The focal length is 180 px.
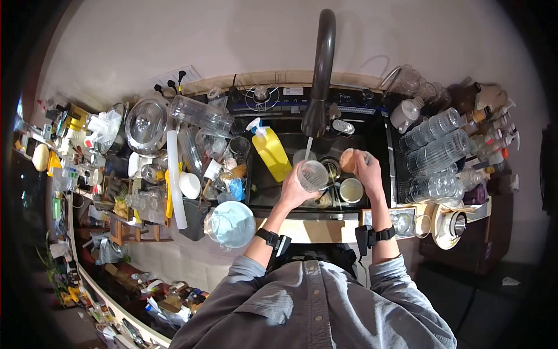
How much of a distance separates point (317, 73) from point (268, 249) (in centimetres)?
36.5

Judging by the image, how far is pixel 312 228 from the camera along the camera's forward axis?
1.689 feet

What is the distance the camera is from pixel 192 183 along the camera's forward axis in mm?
486

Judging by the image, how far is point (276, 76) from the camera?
533mm

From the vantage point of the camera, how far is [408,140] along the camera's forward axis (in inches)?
19.03

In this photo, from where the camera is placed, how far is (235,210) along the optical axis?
507 mm

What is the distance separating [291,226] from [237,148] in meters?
0.33

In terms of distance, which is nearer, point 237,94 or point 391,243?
point 391,243

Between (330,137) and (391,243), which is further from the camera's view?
(330,137)

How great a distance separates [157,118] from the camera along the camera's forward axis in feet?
1.97

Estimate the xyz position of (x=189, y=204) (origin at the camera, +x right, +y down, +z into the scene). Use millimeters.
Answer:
(-300, 113, 516)

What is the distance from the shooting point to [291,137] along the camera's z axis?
0.89 metres

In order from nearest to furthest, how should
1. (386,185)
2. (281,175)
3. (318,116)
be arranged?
(318,116) → (386,185) → (281,175)

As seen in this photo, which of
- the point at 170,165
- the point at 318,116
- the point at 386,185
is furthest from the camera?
the point at 386,185

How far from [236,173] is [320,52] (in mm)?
491

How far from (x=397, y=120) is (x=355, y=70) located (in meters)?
0.23

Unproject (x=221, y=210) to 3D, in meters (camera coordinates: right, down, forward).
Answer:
(-0.184, 0.121, 0.506)

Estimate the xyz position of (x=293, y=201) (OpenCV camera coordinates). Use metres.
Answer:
(0.029, 0.081, 0.460)

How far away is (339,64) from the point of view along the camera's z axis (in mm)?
511

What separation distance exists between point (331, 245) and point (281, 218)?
199 mm

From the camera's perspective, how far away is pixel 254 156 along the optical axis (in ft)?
2.67

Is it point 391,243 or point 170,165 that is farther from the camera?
point 170,165

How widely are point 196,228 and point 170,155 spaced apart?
251mm
